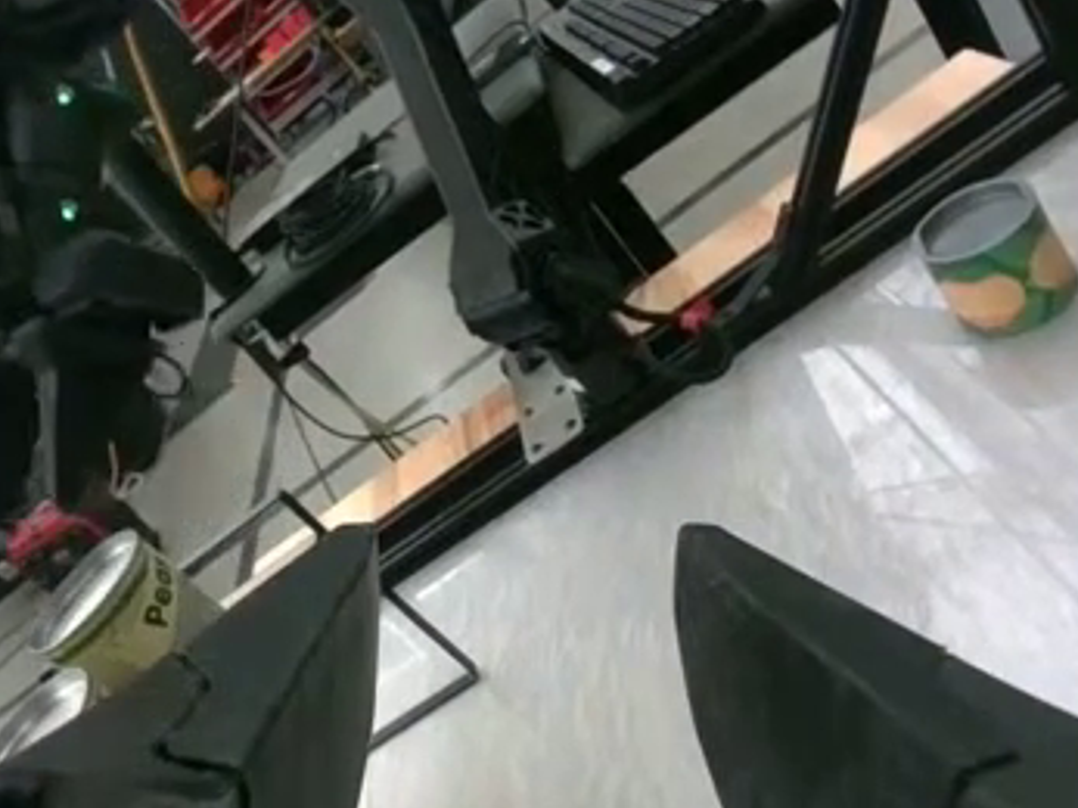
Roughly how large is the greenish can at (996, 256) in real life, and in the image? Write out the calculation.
True span: about 7.9 cm
Endpoints: (962, 195), (1034, 325)
Span in pixels = sqrt((1034 - 962)^2 + (325 - 195)^2) = 149 px
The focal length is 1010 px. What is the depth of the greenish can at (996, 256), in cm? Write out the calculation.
Depth = focal length * true span / span in pixels = 1010 * 7.9 / 149 = 53.6 cm
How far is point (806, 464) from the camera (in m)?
0.57
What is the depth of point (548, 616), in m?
0.62
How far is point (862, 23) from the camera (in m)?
0.59
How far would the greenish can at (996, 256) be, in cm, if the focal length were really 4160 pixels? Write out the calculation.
Depth = focal length * true span / span in pixels = 4160 * 7.9 / 149 = 220.6 cm
